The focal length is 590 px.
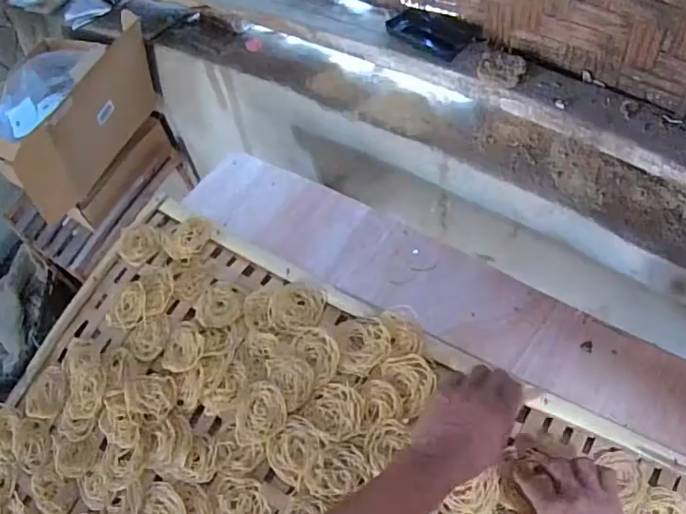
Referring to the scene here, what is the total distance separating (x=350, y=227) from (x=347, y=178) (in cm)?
19.7

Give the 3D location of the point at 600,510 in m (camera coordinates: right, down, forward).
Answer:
(0.213, 0.217, 0.430)

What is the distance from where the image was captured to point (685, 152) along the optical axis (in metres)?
0.587

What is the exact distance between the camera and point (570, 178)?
702mm

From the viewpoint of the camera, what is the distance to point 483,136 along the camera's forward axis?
0.752 meters

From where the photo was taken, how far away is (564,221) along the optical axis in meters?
0.708

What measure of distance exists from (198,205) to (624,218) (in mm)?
580

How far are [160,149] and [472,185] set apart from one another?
2.257 ft

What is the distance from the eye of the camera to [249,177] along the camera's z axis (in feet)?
2.745

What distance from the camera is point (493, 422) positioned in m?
0.492

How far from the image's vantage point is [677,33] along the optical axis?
20.96 inches

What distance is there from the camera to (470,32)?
2.296 ft

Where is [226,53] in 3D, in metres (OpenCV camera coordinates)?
(-0.201, -0.326, 0.899)

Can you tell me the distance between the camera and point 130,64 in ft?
3.041

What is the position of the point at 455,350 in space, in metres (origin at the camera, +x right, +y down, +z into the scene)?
(0.122, 0.102, 0.623)
